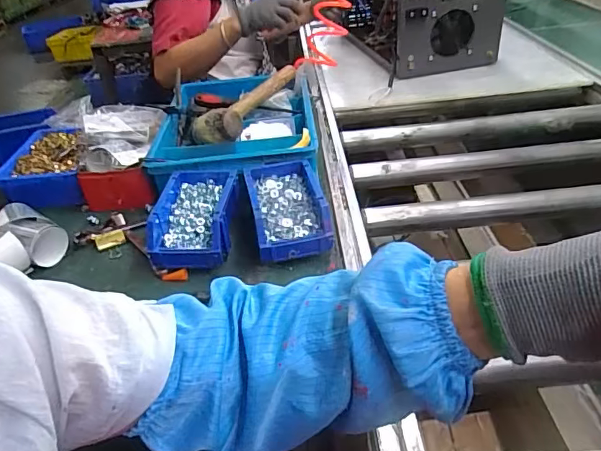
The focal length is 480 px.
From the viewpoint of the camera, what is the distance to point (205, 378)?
0.29 metres

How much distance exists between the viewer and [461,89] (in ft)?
4.11

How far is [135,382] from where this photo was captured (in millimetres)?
263

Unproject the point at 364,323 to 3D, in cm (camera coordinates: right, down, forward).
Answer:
(3.6, 5.6, 27.8)

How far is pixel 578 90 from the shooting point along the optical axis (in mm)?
1172

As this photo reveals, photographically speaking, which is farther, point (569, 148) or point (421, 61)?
point (421, 61)

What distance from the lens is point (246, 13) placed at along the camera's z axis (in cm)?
107.3

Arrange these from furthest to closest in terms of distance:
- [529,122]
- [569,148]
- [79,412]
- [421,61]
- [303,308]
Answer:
[421,61], [529,122], [569,148], [303,308], [79,412]

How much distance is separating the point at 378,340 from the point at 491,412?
80.9 cm

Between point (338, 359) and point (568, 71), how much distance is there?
122.3 centimetres

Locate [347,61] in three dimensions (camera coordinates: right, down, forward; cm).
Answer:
(15.1, -52.4, 150.9)

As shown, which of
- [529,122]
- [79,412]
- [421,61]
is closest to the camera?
[79,412]

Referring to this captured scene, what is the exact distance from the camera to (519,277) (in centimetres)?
24.4

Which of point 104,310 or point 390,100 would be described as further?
point 390,100

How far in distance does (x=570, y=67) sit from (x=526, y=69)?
0.10 m

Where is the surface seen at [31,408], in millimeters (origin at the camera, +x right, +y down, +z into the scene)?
(-127, 86, 223)

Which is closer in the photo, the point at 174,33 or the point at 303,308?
the point at 303,308

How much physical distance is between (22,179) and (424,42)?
1003 millimetres

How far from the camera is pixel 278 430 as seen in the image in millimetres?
332

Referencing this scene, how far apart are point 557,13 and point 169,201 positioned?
1.76m

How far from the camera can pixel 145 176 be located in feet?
2.52

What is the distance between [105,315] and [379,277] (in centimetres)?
16.0

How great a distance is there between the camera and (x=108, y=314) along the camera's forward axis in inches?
10.80
